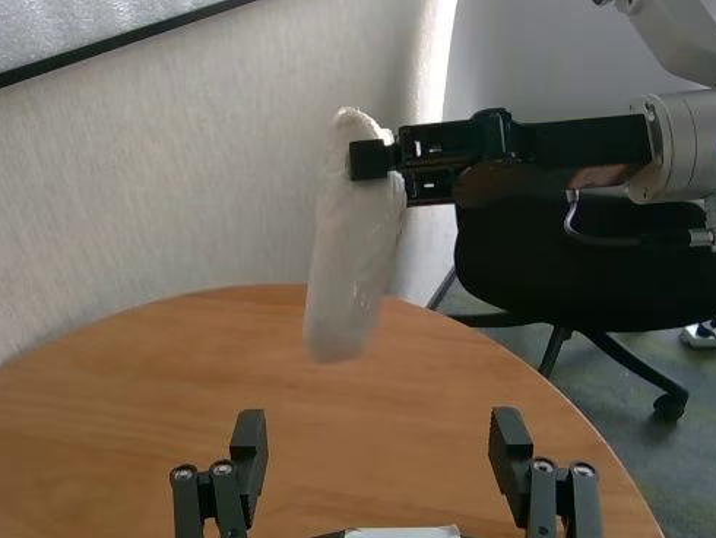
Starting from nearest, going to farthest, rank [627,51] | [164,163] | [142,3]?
1. [142,3]
2. [164,163]
3. [627,51]

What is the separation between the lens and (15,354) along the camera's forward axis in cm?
55.0

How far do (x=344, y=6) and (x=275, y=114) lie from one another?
9.94 inches

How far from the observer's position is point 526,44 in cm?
124.1

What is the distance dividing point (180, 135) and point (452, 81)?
0.847 metres

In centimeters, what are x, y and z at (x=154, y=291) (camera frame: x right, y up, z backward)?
(-25.2, -2.8, -70.1)

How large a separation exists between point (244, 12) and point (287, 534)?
629mm

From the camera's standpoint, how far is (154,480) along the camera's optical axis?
420 mm

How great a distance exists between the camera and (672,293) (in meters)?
1.042

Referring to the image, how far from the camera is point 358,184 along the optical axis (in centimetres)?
28.8

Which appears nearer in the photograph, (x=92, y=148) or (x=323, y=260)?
(x=323, y=260)

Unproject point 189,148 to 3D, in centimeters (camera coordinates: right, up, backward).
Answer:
(-20.9, 15.0, -70.3)

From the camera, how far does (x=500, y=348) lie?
50.6 centimetres

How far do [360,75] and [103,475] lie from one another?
2.744 feet

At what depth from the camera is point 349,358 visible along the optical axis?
28.8cm

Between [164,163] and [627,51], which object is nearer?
[164,163]

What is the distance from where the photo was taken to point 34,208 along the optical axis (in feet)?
1.756

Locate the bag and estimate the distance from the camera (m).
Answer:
[352,233], 0.285 m
